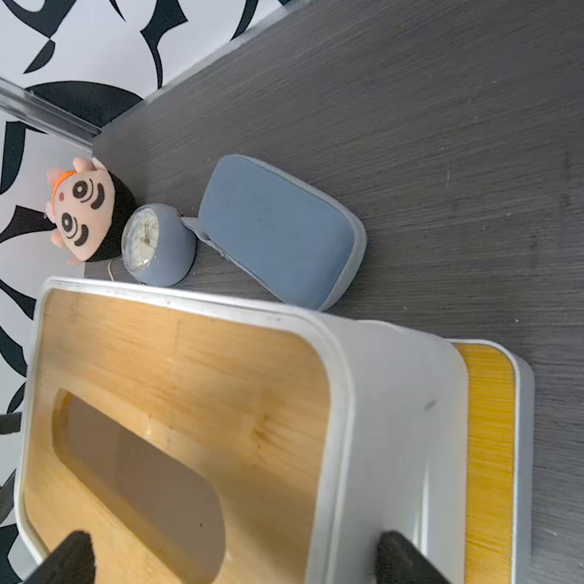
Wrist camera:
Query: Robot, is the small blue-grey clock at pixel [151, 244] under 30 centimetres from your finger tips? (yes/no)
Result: no
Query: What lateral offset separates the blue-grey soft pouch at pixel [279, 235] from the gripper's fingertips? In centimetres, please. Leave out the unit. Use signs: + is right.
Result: 3.2
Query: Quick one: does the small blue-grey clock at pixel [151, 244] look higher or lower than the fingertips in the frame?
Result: higher
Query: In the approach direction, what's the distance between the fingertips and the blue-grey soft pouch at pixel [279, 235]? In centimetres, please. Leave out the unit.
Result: 25.1
